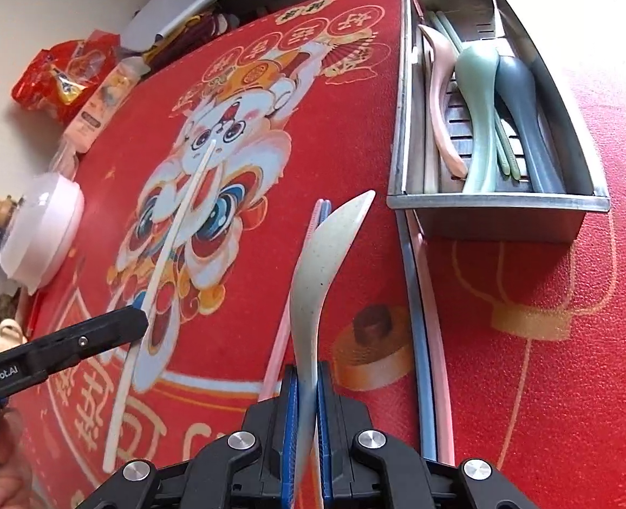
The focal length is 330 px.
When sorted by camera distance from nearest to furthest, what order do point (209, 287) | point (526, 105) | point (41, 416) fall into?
point (526, 105)
point (209, 287)
point (41, 416)

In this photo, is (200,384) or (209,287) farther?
(209,287)

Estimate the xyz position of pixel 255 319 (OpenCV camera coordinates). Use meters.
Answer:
(-0.034, 0.039, 0.196)

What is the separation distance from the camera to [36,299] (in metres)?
0.43

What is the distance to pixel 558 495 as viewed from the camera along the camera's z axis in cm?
8.2

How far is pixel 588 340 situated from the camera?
10.6 cm

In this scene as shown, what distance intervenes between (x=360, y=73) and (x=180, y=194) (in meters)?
0.20

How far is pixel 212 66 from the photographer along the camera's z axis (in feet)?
1.50

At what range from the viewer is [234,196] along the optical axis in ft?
0.85

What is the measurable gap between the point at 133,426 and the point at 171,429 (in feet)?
0.16

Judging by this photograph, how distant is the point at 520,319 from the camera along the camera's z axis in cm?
12.7

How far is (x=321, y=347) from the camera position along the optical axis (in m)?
0.17

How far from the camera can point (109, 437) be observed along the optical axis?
21.6 cm

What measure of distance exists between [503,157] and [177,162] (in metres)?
0.32

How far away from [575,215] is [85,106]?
920 mm

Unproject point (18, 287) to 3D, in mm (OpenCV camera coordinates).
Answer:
(-533, 37, 429)

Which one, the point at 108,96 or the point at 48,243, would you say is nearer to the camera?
the point at 48,243

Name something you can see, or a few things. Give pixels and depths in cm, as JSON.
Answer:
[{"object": "speckled cream spoon", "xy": [317, 272], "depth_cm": 10.7}, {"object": "steel utensil tray", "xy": [495, 203], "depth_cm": 11.5}]
